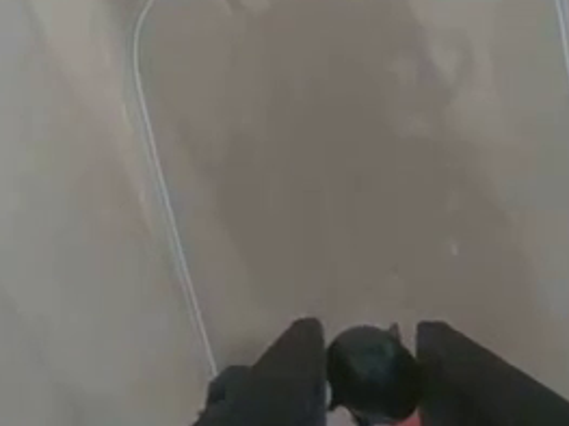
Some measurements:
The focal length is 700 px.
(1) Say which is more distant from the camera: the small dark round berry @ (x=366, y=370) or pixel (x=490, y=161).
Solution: pixel (x=490, y=161)
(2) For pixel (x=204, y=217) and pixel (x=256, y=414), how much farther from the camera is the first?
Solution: 5.5 cm
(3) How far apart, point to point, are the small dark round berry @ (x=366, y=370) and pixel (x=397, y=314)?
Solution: 3.2 cm
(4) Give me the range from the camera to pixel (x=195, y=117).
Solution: 12.4 cm
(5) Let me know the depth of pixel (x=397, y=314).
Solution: 13.1 cm
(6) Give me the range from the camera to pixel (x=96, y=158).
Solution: 12.5 cm
